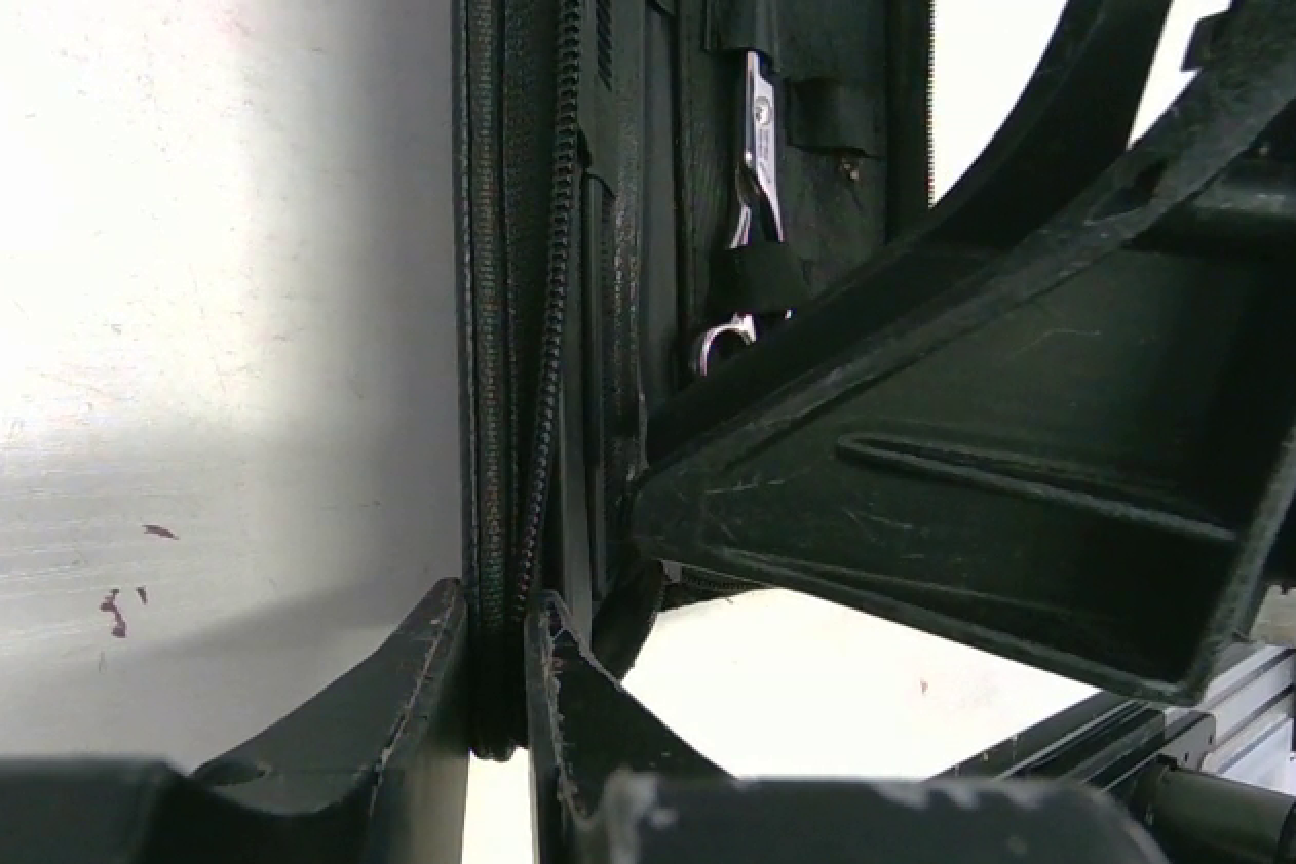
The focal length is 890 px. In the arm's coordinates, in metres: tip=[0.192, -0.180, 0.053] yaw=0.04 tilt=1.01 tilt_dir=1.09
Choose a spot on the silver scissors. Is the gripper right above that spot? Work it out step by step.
Silver scissors: at (754, 169)
Going straight down, the gripper lands at: (378, 576)
Gap right in the picture: about 0.097 m
Gap up in the picture: about 0.097 m
Picture right, in the arm's axes = (cos(yaw), sin(yaw)) = (cos(0.04), sin(0.04)) = (0.999, 0.040)
Picture up, in the arm's axes = (-sin(yaw), cos(yaw)) = (-0.040, 0.999)
Move = gap right * picture right + gap up * picture up = 0.097 * (0.999, 0.040) + 0.097 * (-0.040, 0.999) = (0.093, 0.101) m
New position = tip + move = (0.192, -0.180) + (0.093, 0.101) = (0.285, -0.079) m
Length of the move = sqrt(0.093^2 + 0.101^2) = 0.137 m
Lined up (within 0.02 m)? 0.137 >= 0.02, so no
